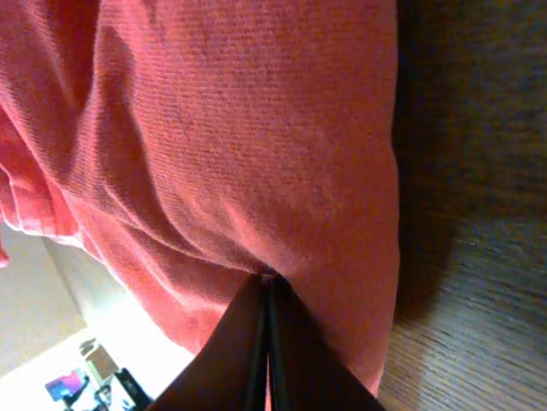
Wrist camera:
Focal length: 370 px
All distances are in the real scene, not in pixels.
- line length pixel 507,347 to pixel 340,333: 3.3 centimetres.
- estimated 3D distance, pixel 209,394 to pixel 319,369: 1.9 centimetres.
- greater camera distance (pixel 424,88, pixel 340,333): Pixel 340,333.
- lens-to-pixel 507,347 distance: 7.0 centimetres.
